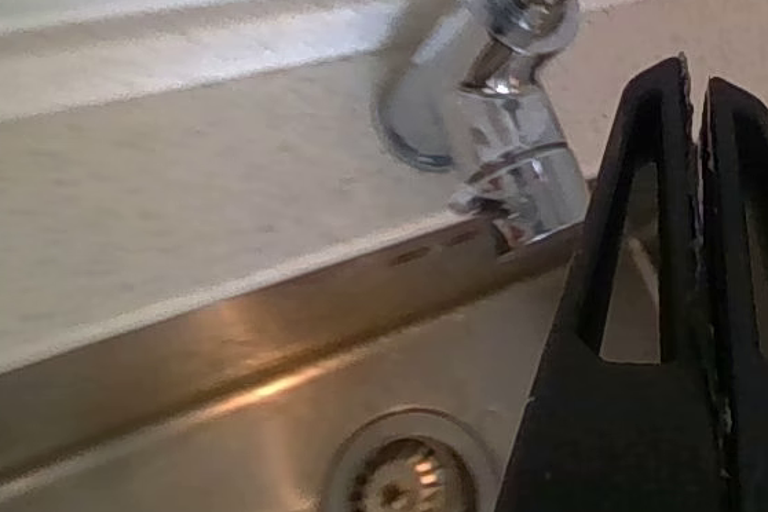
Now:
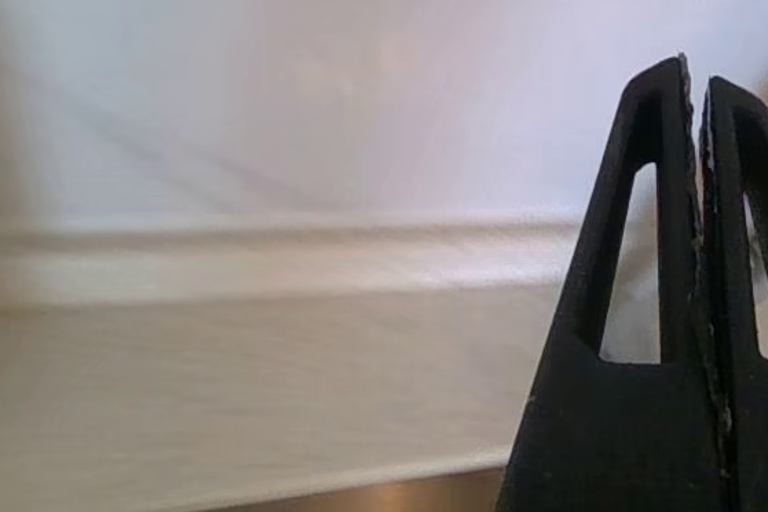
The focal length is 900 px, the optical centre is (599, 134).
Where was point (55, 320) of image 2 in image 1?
out of view
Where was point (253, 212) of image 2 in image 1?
out of view
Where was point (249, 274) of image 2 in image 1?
out of view
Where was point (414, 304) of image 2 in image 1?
[148, 113]
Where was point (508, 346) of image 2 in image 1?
[277, 144]
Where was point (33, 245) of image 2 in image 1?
out of view
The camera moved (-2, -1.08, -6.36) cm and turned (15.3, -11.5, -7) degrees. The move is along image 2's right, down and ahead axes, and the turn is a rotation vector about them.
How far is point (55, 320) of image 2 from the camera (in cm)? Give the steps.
Same point in image 1: out of view, so can't triangulate
Depth by eye ≈ 38.0 cm
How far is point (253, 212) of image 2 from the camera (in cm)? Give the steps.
Same point in image 1: out of view, so can't triangulate
Depth by eye ≈ 37.1 cm
